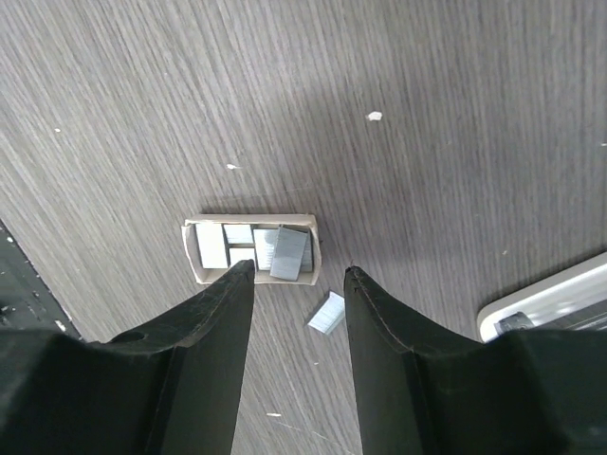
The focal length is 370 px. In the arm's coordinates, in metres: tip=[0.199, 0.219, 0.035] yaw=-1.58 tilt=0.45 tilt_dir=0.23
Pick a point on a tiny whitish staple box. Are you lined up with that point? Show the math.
Tiny whitish staple box: at (270, 222)
Spot straight below the gripper: (300, 260)
Offset right in the image ≈ -0.014 m
Offset up in the image ≈ 0.015 m
Image right, in the arm's axes = (cos(yaw), sin(yaw)) = (cos(-1.58), sin(-1.58)) = (-0.009, -1.000)
Image up, in the arm's axes = (-sin(yaw), cos(yaw)) = (1.000, -0.009)
Move = offset right * image right + offset up * image up = -0.014 * (-0.009, -1.000) + 0.015 * (1.000, -0.009) = (0.015, 0.014) m
Goal = tip + move = (0.199, 0.219) + (0.015, 0.014) = (0.214, 0.233) m
Distance to move = sqrt(0.015^2 + 0.014^2) = 0.021 m
Lined up (within 0.02 m)? 0.021 >= 0.02, so no
